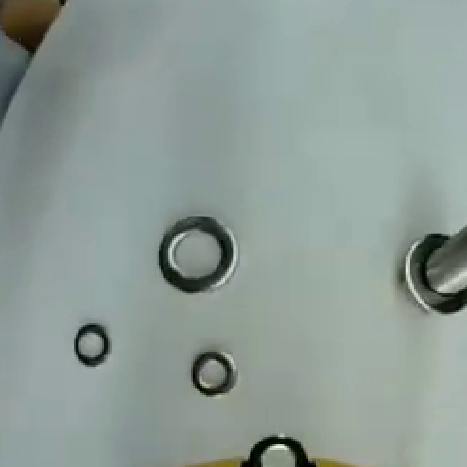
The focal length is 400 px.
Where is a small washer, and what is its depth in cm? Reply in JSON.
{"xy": [191, 225], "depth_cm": 17.7}
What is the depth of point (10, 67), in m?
0.201
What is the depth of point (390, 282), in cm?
17.2
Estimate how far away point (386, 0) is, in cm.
22.2
